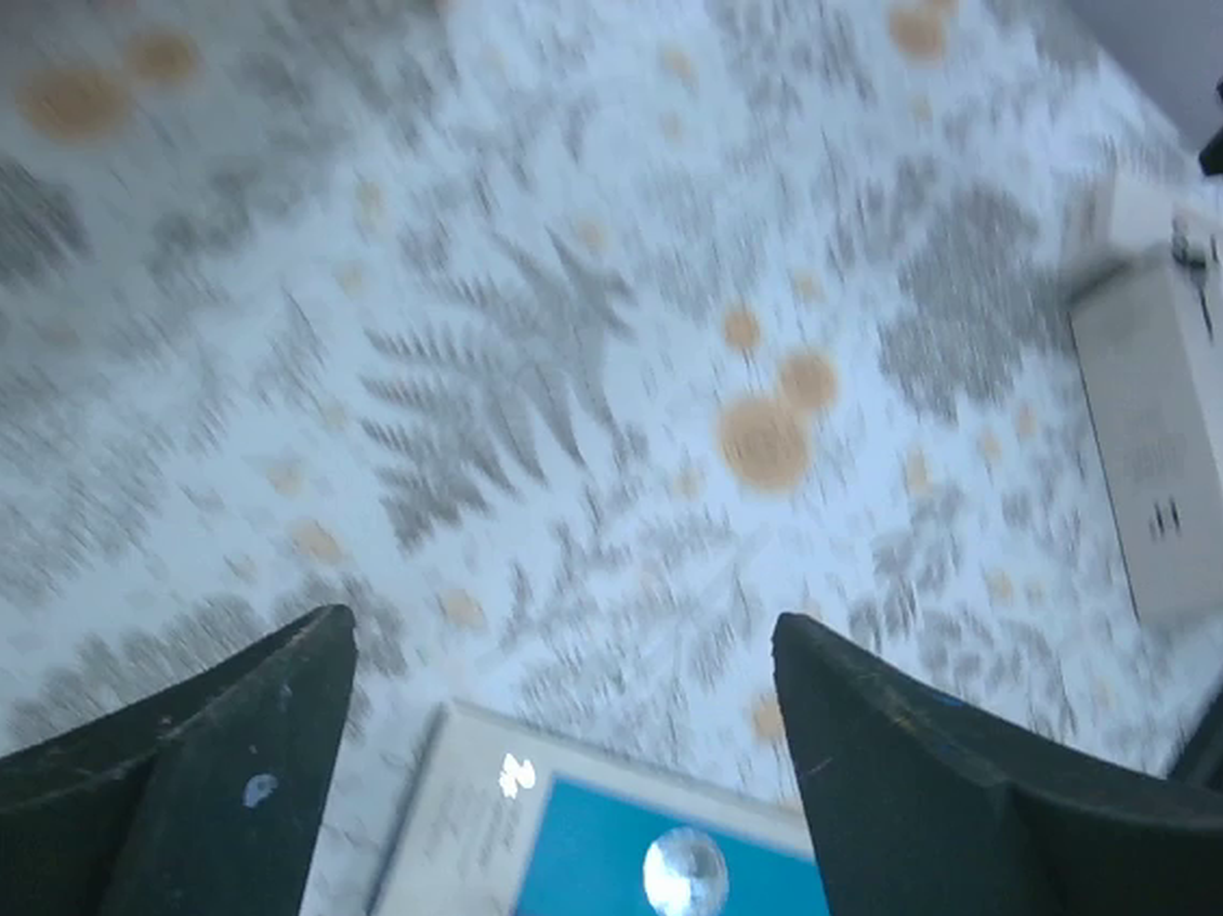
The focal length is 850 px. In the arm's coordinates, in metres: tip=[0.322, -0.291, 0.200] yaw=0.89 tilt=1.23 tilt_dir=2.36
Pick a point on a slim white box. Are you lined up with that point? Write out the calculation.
Slim white box: pixel (1185, 455)
Going straight down, the gripper lands at: (453, 718)
Gap right in the image ~ 0.322 m
Gap up in the image ~ 0.125 m
Image right, in the arm's axes = (cos(yaw), sin(yaw)) = (cos(0.89), sin(0.89)) = (0.629, 0.777)
Image up, in the arm's axes = (-sin(yaw), cos(yaw)) = (-0.777, 0.629)
Move = gap right * image right + gap up * image up = 0.322 * (0.629, 0.777) + 0.125 * (-0.777, 0.629) = (0.105, 0.329) m
New position = tip + move = (0.322, -0.291) + (0.105, 0.329) = (0.427, 0.038) m
Length of the move = sqrt(0.105**2 + 0.329**2) = 0.345 m
Lined up (within 0.02 m)? 0.345 >= 0.02, so no
